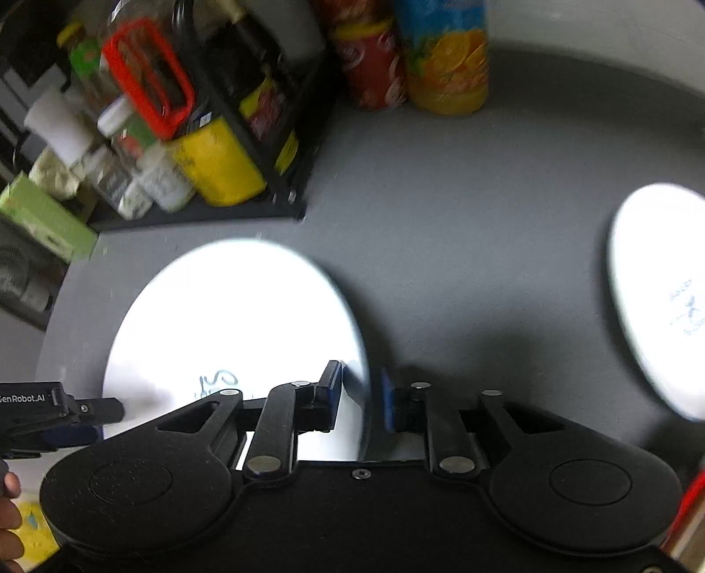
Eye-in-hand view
Measured from the camera, point (x=220, y=289) is 19.3 cm away.
Looking through the camera, point (x=419, y=97) is about 26.6 cm away.
In this image, the depth of point (x=430, y=131) is roughly 26.6 cm.
The camera's distance to point (x=518, y=334) comes out to 18.2 cm.
Measured from the camera, point (x=205, y=99) is 17.8 cm away.
From the viewpoint of this photo, point (x=543, y=139) is 23.2 cm away.
From point (x=205, y=99) to point (x=419, y=97) it is 19.1 cm.
Point (x=510, y=213) is at a depth of 21.4 cm.
